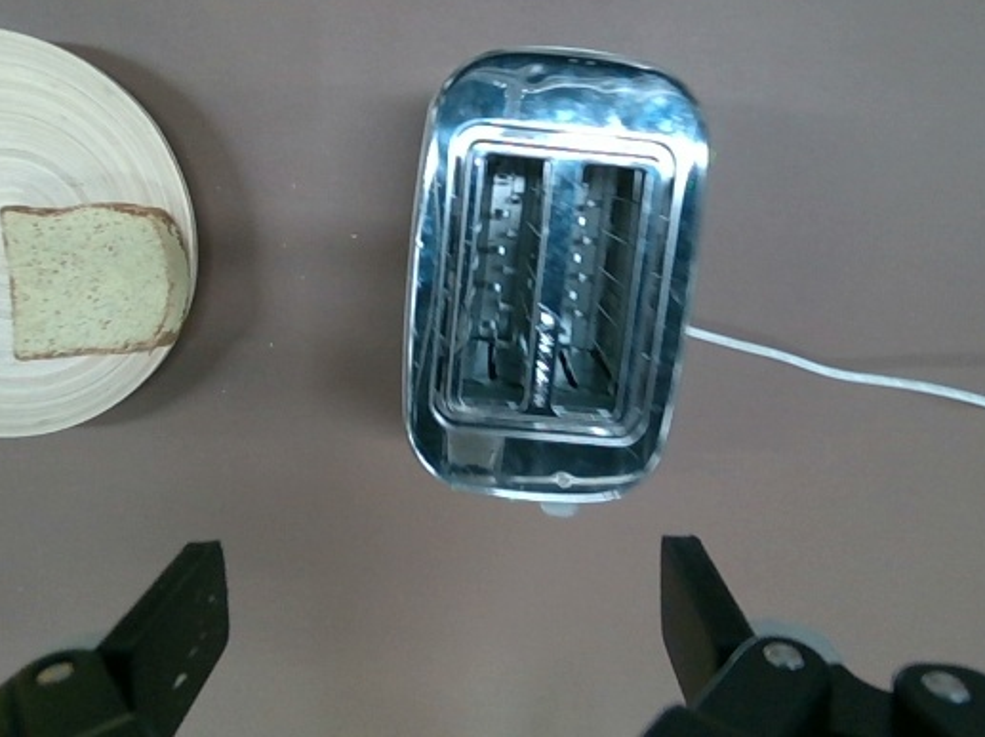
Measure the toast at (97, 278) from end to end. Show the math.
Real size ~ 11.1 cm
Edges: (92, 204), (103, 355)
Size in pixels = sqrt((103 - 92)**2 + (355 - 204)**2) = 151 px
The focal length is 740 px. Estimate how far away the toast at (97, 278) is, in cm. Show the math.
Distance from the camera = focal length * real size / size in pixels = 740 * 11.1 / 151 = 54.4 cm
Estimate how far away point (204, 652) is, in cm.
13.7
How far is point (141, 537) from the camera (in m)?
0.615
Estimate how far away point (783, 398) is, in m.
0.595
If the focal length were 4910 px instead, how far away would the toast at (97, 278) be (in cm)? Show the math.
Distance from the camera = focal length * real size / size in pixels = 4910 * 11.1 / 151 = 360.9 cm
